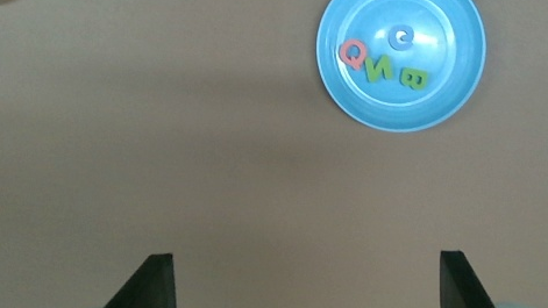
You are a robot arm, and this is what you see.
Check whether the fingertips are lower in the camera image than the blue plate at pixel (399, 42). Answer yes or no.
Yes
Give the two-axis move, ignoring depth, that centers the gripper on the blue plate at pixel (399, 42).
Right by 90 mm / up by 80 mm
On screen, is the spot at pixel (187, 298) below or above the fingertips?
Below
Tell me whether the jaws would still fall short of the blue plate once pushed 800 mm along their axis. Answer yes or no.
No
